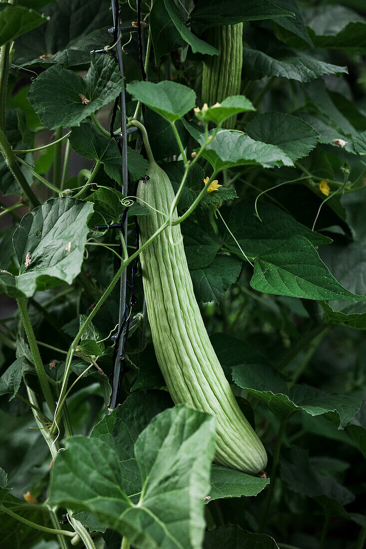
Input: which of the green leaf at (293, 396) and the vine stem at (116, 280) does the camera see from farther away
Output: green leaf
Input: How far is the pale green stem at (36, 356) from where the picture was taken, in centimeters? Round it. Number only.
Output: 78
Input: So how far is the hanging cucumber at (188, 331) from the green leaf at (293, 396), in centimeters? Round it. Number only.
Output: 20
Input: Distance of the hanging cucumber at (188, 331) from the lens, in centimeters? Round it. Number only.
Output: 77
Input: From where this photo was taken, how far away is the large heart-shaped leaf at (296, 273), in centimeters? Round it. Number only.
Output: 79
